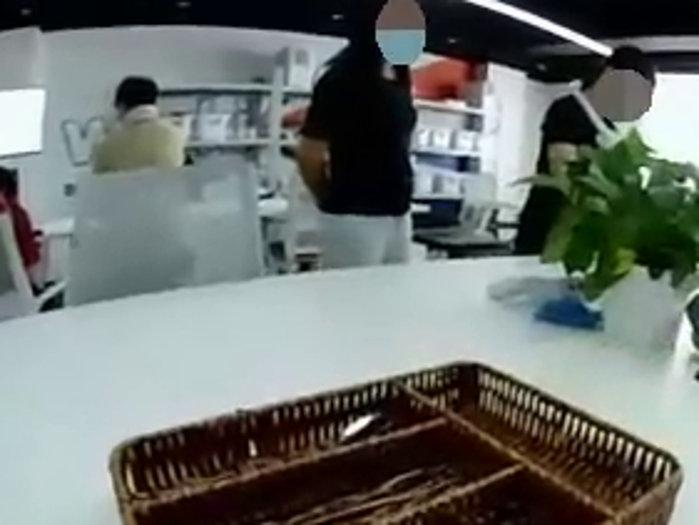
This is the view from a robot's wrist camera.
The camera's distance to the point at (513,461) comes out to 13 inches.
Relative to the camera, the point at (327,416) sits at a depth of 17 inches.
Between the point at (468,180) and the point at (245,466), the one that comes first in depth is the point at (245,466).
